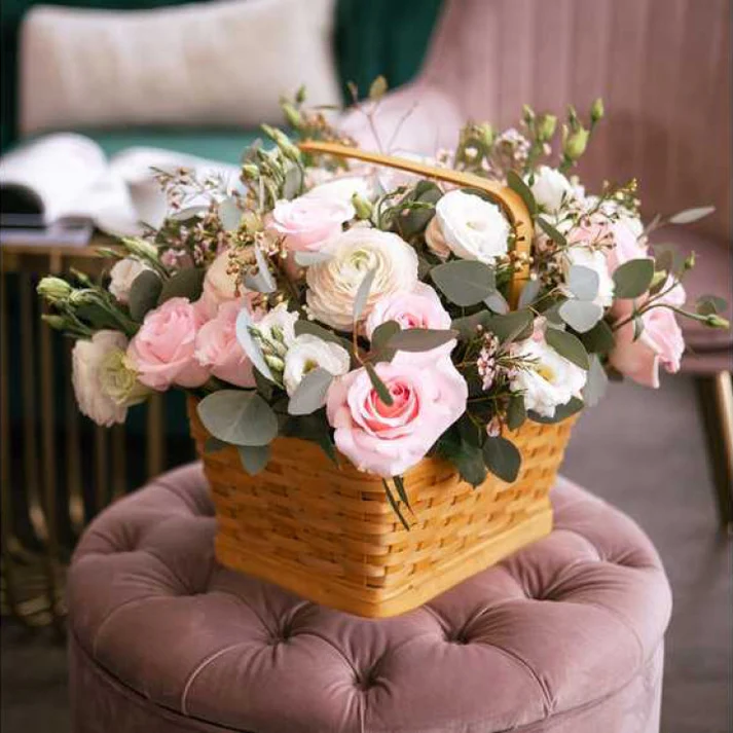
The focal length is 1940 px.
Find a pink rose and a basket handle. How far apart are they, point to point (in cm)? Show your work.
Pink rose: pixel (398, 419), depth ≈ 115.7 cm
Basket handle: pixel (463, 181), depth ≈ 126.3 cm
Gap in the image plane ≈ 15.8 cm
Depth gap = 126.3 - 115.7 = 10.6 cm
Distance = sqrt(gap in the image plane^2 + depth gap^2) = sqrt(15.8^2 + 10.6^2) = 19.0 cm
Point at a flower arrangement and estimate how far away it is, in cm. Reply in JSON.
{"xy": [382, 302], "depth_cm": 118.1}
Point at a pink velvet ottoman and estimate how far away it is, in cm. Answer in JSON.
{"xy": [357, 666], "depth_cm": 125.2}
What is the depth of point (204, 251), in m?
1.289
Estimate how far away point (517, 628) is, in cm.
126.7
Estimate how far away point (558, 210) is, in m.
1.286
